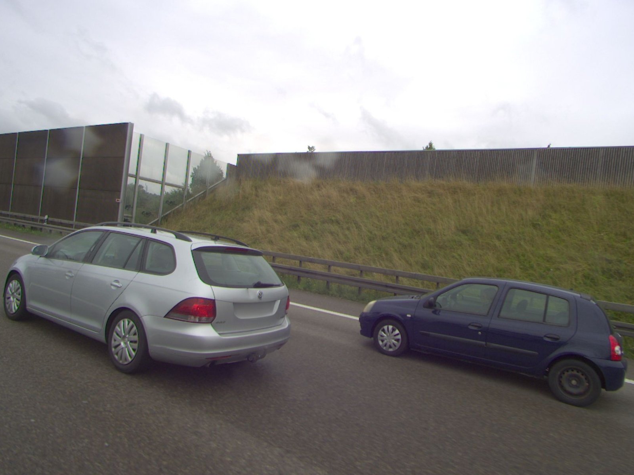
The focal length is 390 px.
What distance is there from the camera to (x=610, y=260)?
15070mm

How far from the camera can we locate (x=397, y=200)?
23005mm

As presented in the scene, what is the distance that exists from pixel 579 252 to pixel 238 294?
17.2 meters

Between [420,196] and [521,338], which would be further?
[420,196]

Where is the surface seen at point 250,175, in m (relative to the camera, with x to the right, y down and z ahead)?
(-5.56, -5.02, 33.04)

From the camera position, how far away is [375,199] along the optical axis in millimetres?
23876

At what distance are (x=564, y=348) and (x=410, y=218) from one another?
645 inches

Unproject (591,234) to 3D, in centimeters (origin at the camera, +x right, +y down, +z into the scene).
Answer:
(1178, -13, 1663)

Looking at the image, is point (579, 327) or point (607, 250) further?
point (607, 250)

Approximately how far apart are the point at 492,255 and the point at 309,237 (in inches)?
373

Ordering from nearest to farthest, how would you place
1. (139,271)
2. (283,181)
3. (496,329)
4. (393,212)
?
1. (139,271)
2. (496,329)
3. (393,212)
4. (283,181)

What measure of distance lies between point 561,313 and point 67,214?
29.4 meters

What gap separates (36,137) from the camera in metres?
29.6

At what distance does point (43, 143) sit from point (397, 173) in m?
25.8

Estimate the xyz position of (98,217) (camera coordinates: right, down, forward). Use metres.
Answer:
(-13.59, -1.16, 24.56)

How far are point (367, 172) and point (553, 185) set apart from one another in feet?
36.9

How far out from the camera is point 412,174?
83.6 ft

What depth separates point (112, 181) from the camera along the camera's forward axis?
944 inches

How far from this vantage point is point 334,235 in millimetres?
21494

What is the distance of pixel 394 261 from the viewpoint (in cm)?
1819

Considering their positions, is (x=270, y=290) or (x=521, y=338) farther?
(x=521, y=338)

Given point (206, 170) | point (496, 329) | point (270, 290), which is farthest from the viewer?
point (206, 170)

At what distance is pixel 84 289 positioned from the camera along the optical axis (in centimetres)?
441
